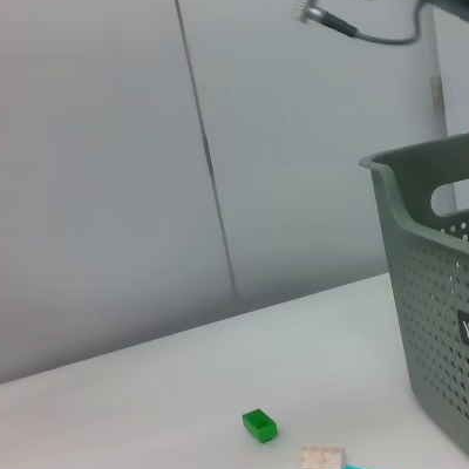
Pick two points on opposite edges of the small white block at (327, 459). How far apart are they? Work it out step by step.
Actual size: about 3.3 cm
Endpoints: (300, 459), (345, 459)
Apparent size = 345 - 300 = 45 px
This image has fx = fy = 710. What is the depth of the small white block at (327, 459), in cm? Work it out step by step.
Distance from the camera = focal length * actual size / apparent size = 710 * 3.3 / 45 = 52.1 cm
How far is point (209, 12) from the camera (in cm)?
81.9
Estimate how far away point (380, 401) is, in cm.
58.8
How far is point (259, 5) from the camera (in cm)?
83.2
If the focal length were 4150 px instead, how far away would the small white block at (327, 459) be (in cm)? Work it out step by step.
Distance from the camera = focal length * actual size / apparent size = 4150 * 3.3 / 45 = 304.3 cm
